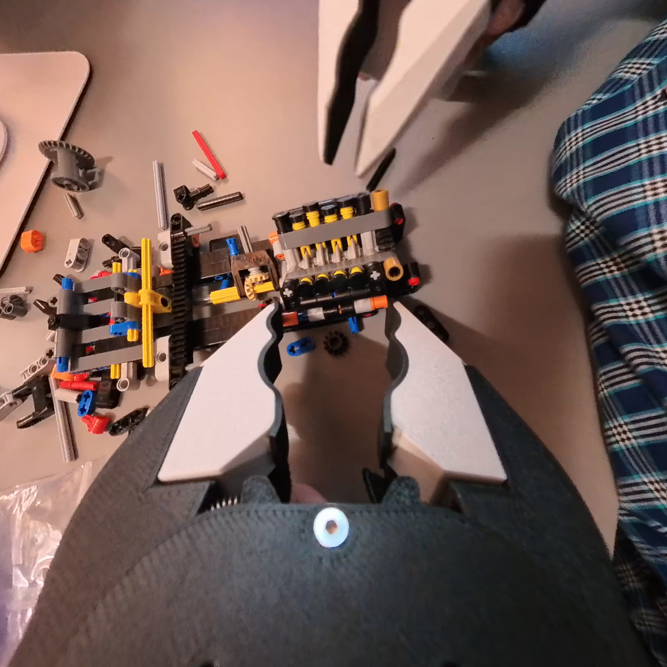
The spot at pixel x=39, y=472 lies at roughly 7 inches from the camera.
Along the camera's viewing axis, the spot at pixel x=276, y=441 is 3 inches out.
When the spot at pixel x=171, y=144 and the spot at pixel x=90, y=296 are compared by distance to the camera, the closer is the spot at pixel x=90, y=296.
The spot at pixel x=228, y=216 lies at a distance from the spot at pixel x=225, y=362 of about 5 inches.
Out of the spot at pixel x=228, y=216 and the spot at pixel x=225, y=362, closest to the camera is the spot at pixel x=225, y=362.
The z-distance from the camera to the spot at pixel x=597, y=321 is 5 inches.
